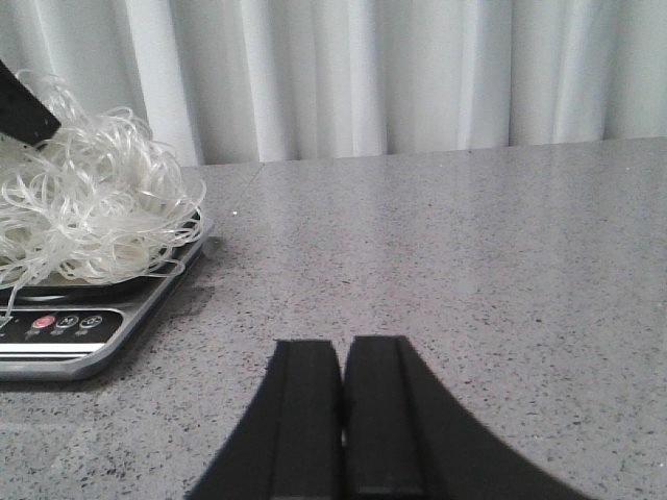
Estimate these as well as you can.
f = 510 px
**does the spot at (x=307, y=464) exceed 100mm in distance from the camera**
Nope

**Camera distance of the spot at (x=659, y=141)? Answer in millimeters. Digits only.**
648

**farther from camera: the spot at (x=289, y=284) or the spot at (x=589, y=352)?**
spot at (x=289, y=284)

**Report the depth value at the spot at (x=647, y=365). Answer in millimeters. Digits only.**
260

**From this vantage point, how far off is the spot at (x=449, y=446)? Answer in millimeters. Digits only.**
70

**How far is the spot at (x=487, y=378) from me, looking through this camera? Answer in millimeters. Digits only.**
259

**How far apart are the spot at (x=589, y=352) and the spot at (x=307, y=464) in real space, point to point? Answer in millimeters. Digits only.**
248

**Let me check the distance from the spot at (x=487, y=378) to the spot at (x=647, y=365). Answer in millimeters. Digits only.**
81

